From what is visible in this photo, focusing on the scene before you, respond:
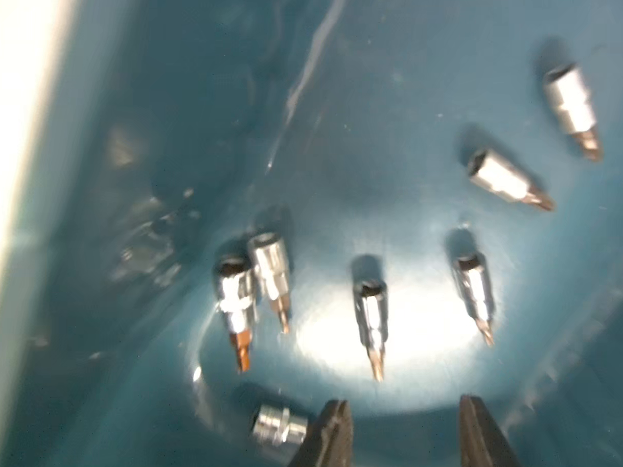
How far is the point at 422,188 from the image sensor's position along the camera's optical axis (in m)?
0.11

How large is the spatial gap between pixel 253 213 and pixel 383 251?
0.04 meters

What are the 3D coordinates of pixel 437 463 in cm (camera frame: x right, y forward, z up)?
(5.7, 15.1, -9.7)

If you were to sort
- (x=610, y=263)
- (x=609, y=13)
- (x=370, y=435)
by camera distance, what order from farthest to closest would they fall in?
(x=370, y=435), (x=610, y=263), (x=609, y=13)

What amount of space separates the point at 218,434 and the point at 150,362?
0.124 feet

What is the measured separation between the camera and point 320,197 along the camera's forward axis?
0.360 feet

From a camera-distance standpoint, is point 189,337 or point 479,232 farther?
point 189,337

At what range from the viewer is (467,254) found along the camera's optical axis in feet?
0.37

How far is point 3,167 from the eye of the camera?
0.12 meters

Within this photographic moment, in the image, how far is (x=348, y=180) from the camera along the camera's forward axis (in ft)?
0.35

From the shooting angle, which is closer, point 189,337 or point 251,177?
point 251,177

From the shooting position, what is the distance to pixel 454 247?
113mm

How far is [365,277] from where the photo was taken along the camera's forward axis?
0.12 m

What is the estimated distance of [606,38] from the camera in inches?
3.33

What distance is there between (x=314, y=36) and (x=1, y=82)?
0.265 feet

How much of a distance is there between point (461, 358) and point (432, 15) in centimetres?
11.6

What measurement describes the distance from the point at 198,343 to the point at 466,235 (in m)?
0.10

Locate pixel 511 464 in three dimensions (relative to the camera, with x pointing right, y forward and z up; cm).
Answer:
(4.0, 6.3, -4.3)

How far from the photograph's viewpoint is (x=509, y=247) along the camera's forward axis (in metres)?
0.11

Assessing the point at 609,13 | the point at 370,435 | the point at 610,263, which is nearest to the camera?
the point at 609,13

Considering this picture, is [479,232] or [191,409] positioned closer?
[479,232]

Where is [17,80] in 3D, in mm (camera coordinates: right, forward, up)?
(-73, 106, 37)
